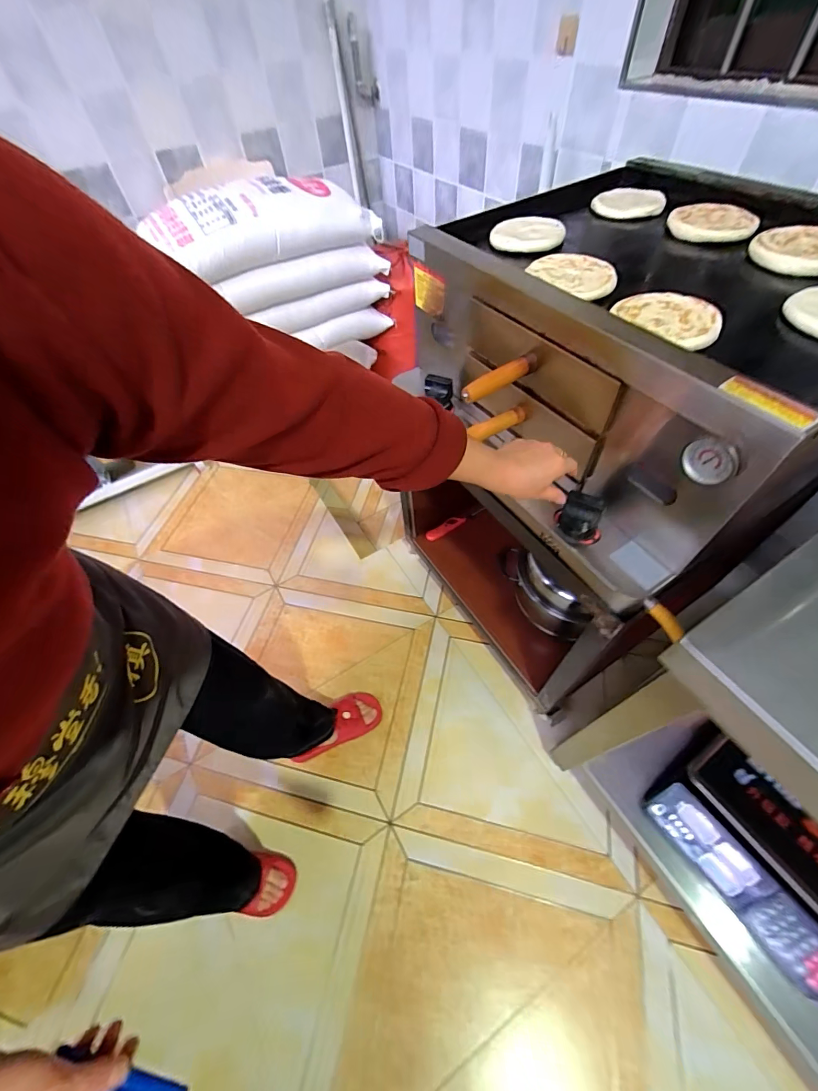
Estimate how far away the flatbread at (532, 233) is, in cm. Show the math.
Edge pixels: (488, 237), (566, 233)
Actual size ≈ 13.8 cm
Size in pixels = √((566 − 488)² + (237 − 233)²) = 78 px
Focal length ≈ 400 px
Distance = focal length × actual size ÷ size in pixels = 400 × 13.8 ÷ 78 = 70.8 cm
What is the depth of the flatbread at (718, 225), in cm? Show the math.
Edge pixels: (665, 223), (760, 223)
Actual size ≈ 16.0 cm
Size in pixels = 760 − 665 = 95 px
Distance = focal length × actual size ÷ size in pixels = 400 × 16.0 ÷ 95 = 67.4 cm
